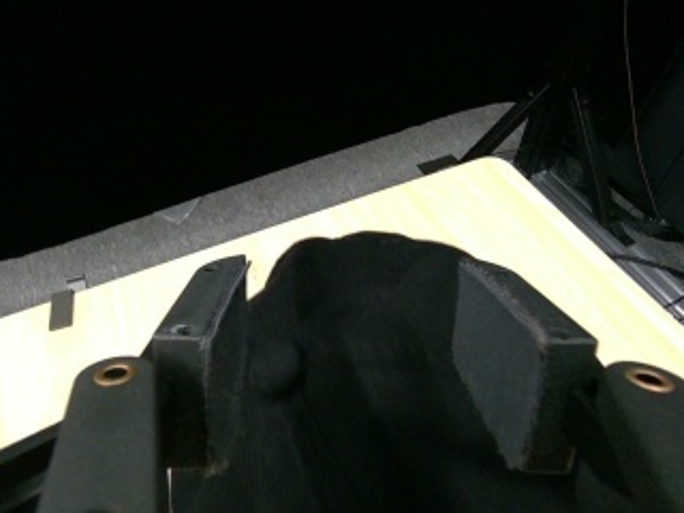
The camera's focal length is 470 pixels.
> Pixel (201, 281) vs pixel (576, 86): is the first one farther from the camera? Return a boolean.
false
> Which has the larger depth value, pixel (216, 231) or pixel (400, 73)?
pixel (216, 231)
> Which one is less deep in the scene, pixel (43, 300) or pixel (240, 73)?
pixel (240, 73)
